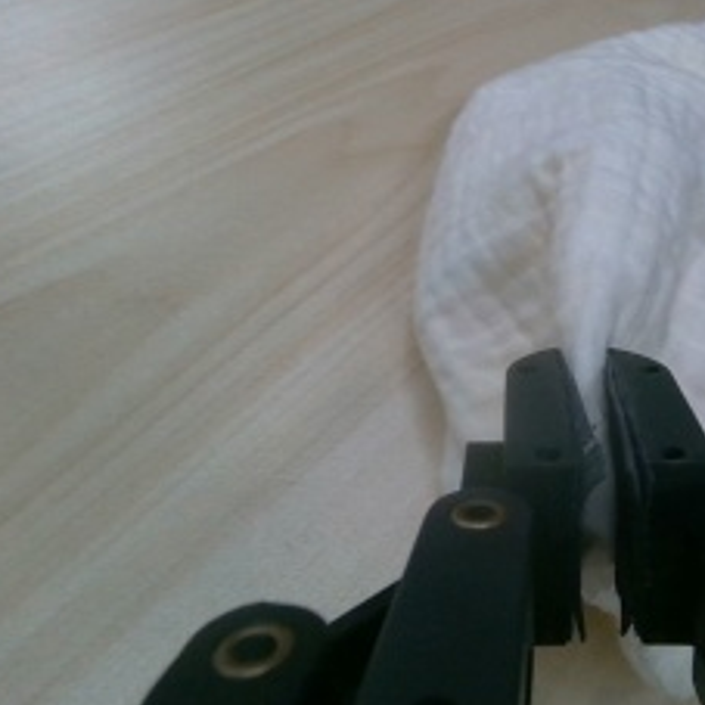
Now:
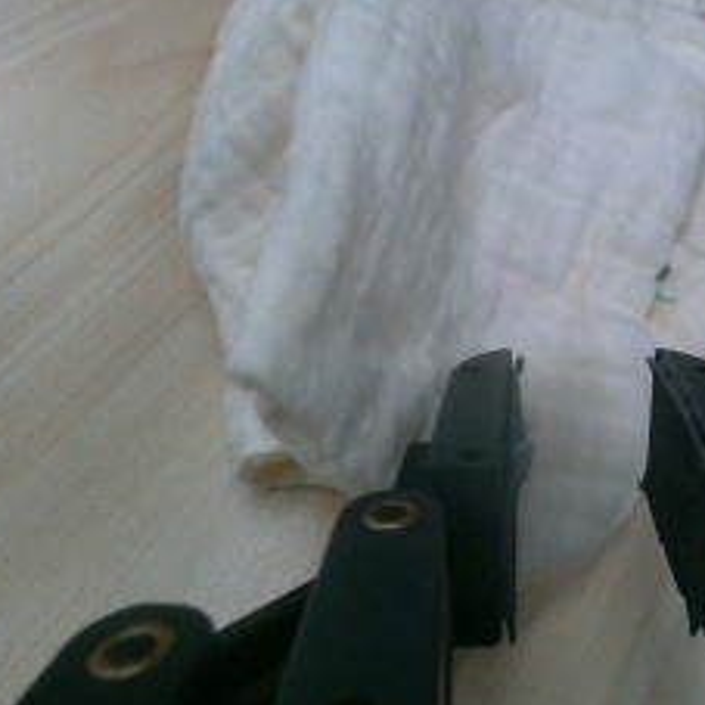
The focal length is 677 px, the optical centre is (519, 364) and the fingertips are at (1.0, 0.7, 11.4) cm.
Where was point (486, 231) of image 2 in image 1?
[690, 360]
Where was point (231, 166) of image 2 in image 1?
[470, 281]
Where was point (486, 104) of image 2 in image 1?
[697, 238]
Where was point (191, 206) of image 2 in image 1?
[428, 307]
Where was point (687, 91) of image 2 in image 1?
out of view
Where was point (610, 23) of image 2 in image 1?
out of view
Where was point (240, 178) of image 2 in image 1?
[476, 292]
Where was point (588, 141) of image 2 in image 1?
out of view
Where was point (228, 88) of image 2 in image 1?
[472, 212]
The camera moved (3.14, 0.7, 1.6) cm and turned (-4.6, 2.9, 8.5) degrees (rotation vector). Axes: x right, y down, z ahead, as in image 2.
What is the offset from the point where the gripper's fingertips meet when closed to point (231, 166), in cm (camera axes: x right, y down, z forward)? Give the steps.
Match in image 1: (470, 281)
Lens distortion: small
Without the rotation = (470, 281) rotated by (4.6, -2.9, -8.5) degrees = (419, 236)
Parallax in x = 419 - 231 = 188 px
Pixels from centre = 419 - 519 = -100 px
Depth = (focal length * move right - pixels from centre * move ahead) / parallax = (677 * 3.14 - (-100) * 1.6) / 188 = (2125.78 - (-160)) / 188 = 2285.78 / 188 = 12.2 cm
Right of the camera = (x - centre x) * depth / focal length = (231 - 519) * 12.2 / 677 = -5.2 cm
Down from the camera = (y - centre y) * depth / focal length = (166 - 364) * 12.2 / 677 = -3.6 cm
Offset = (right, down, depth) - fingertips = (-5.2, -3.6, 12.2) - (1.0, 0.7, 11.4) = (-6.2, -4.3, 0.8) cm
Is that point where the fingertips would close? no
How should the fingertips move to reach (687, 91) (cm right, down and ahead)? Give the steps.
Match in image 1: out of view, so can't triangulate
Estimated depth ≈ 17.8 cm
Right of the camera = (x - centre x) * depth / focal length = (687 - 519) * 17.8 / 677 = 4.4 cm
Down from the camera = (y - centre y) * depth / focal length = (91 - 364) * 17.8 / 677 = -7.2 cm
Offset = (right, down, depth) - fingertips = (4.4, -7.2, 17.8) - (1.0, 0.7, 11.4) = (3.4, -7.9, 6.4) cm
Is that point where the fingertips would close? no
